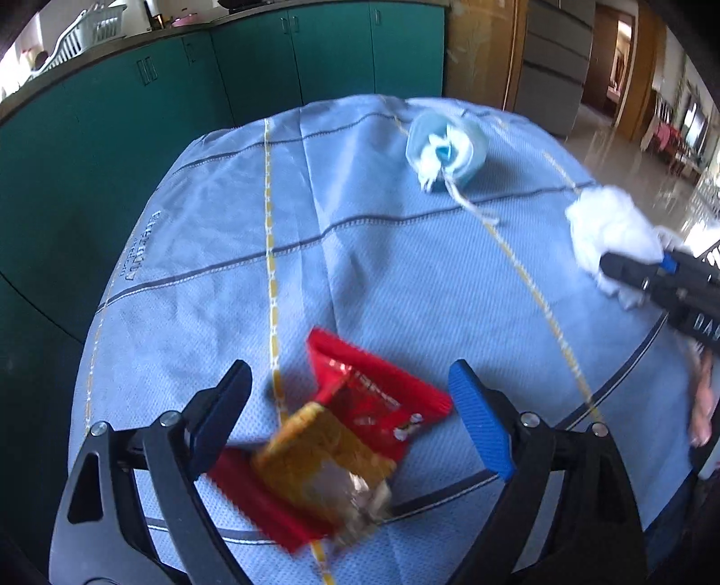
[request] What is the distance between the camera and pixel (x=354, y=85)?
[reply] 1255 millimeters from the camera.
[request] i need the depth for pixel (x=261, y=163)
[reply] Roughly 246 millimeters.
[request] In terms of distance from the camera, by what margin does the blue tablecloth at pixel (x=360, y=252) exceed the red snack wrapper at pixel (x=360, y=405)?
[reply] The blue tablecloth at pixel (x=360, y=252) is farther by 61 millimeters.
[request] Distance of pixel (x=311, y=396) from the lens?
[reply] It's 121 millimeters away.
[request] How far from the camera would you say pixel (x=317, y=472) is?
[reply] 90 millimeters from the camera.
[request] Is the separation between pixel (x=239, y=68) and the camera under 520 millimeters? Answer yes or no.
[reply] No
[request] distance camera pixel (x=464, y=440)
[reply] 105 millimeters from the camera.
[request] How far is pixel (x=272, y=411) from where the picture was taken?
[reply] I'd estimate 118 millimeters.
